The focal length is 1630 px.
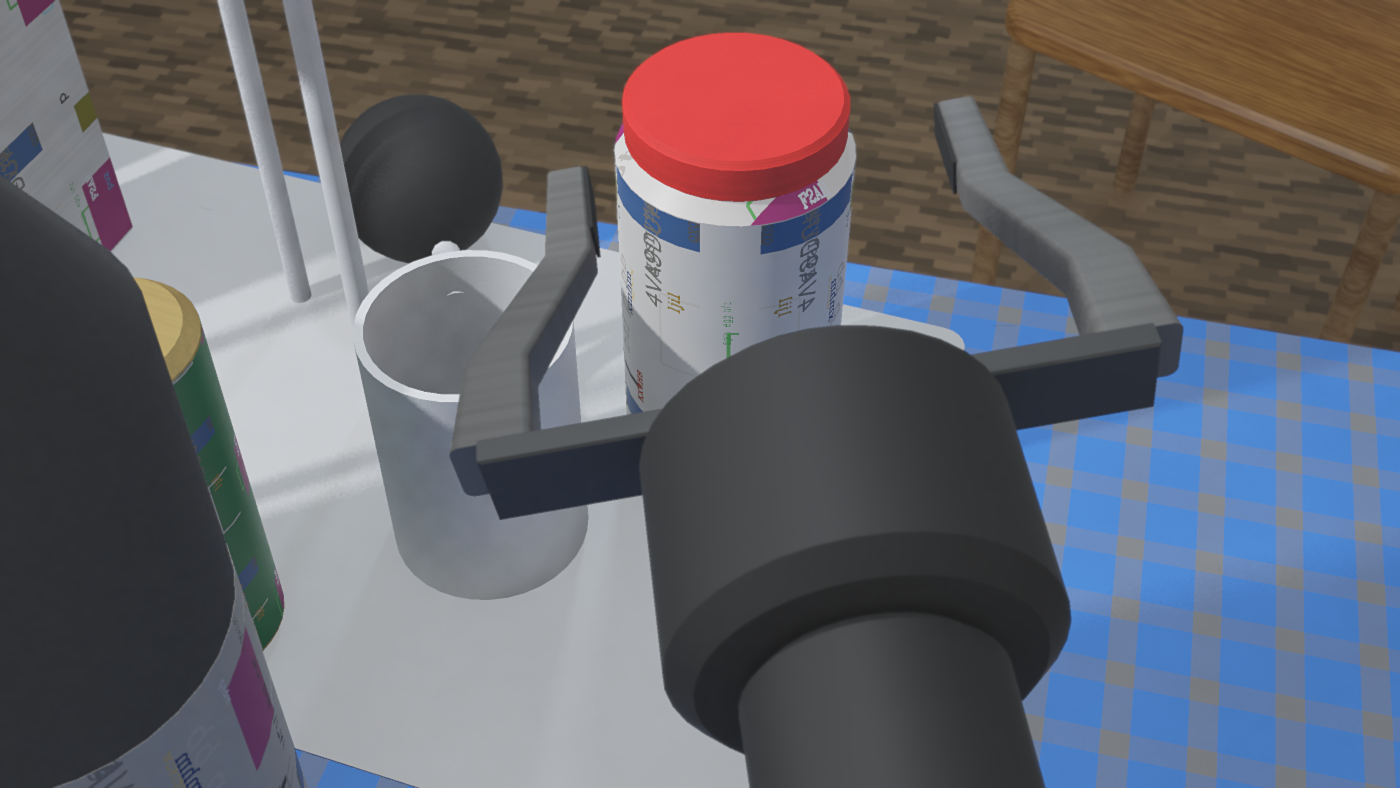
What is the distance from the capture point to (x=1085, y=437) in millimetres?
598

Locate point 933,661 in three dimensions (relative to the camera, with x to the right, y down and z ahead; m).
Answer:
(0.036, 0.042, 0.253)

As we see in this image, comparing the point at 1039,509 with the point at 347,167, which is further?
the point at 347,167

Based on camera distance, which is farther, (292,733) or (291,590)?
(291,590)

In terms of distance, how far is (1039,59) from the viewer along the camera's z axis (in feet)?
7.668

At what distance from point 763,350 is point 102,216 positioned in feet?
1.487

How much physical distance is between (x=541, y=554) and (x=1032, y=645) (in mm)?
286

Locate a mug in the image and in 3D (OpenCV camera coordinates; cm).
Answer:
[417,426], at (-8.4, 1.0, 48.7)

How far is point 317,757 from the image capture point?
0.505 meters

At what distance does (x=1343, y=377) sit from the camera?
62.0 cm

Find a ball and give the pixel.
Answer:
(420, 176)

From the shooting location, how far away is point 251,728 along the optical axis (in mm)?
370

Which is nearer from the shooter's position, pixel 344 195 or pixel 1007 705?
pixel 1007 705

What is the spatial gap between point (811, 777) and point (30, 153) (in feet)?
1.536

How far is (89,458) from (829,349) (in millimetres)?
130

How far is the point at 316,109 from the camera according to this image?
0.507 m

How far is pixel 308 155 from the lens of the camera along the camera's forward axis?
2182mm

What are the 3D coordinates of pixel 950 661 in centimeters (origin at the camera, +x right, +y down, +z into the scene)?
(3.9, 4.2, 25.4)

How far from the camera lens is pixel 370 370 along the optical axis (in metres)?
0.485
